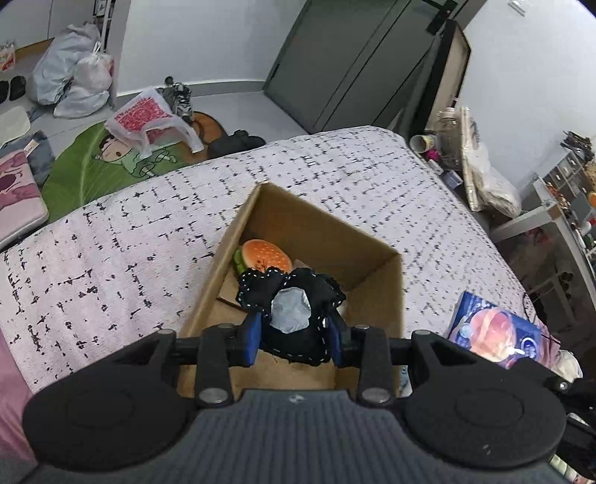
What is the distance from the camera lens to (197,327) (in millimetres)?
151

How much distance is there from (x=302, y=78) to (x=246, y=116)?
385mm

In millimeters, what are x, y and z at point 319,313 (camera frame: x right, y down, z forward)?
(12, 32, 135)

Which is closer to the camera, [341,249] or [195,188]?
[341,249]

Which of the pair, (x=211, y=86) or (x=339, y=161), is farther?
(x=211, y=86)

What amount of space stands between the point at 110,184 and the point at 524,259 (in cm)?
148.6

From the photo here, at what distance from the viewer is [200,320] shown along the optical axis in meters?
0.156

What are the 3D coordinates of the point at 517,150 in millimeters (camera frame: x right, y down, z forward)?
(870, -387, 774)

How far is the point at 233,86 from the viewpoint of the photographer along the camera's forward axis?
50.74 inches

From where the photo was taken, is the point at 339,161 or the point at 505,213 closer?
the point at 339,161

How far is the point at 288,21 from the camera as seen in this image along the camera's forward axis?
110.7 cm

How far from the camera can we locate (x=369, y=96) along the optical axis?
1.120 meters

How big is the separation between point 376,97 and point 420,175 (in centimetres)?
72.4

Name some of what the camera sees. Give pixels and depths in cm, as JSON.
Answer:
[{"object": "black stitched plush toy", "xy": [291, 298], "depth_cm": 13.9}, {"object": "burger-shaped soft toy", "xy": [266, 255], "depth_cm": 26.3}, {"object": "checked bedspread", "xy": [112, 261], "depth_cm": 21.6}, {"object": "open cardboard box", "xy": [376, 276], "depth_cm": 27.3}]

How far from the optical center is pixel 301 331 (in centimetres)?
13.2

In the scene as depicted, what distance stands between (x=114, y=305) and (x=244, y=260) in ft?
0.420

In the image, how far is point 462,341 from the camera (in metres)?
0.137

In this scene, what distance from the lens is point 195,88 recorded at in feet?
3.697
